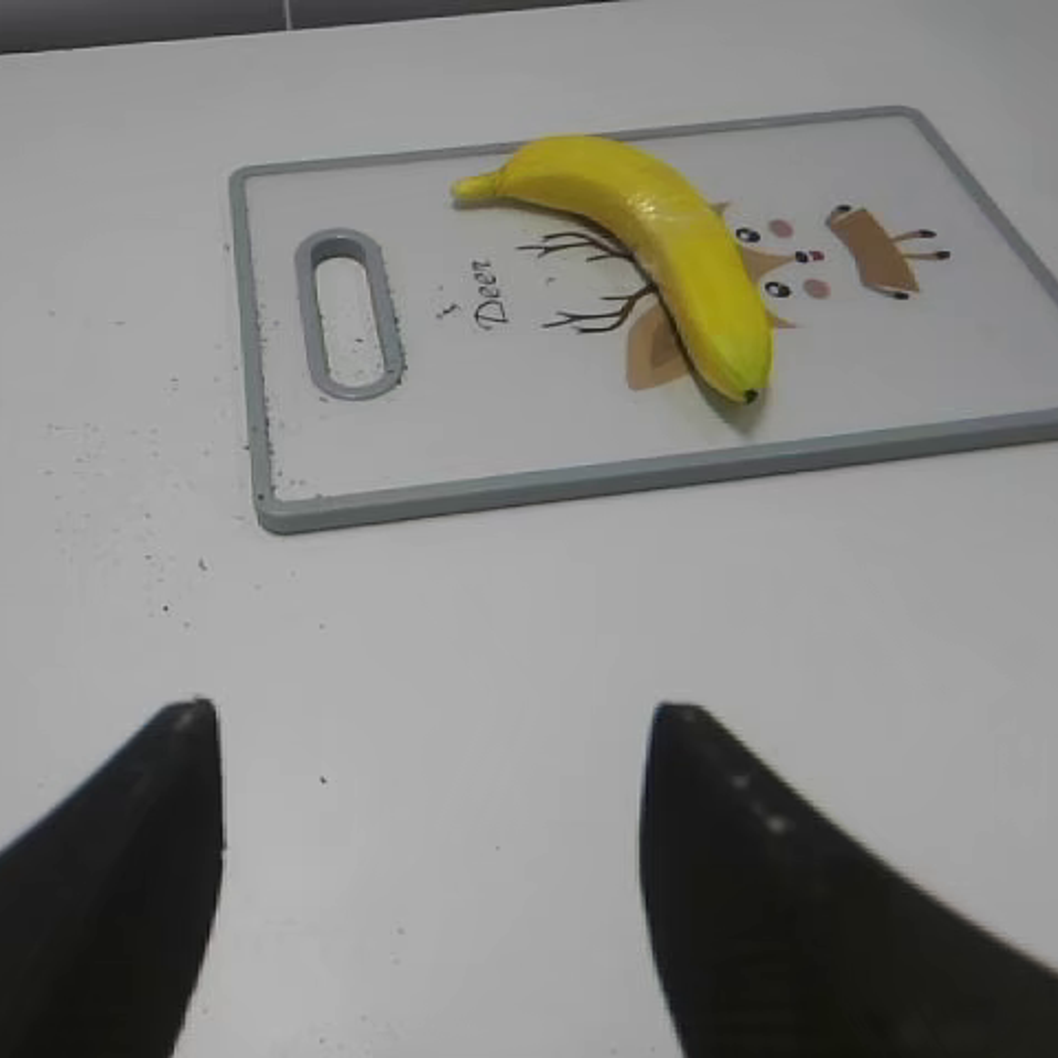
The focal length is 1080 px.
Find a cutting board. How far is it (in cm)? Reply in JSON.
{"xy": [430, 472], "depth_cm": 42.3}
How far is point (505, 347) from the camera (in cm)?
46.5
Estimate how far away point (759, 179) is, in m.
0.53
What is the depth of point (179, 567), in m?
0.40
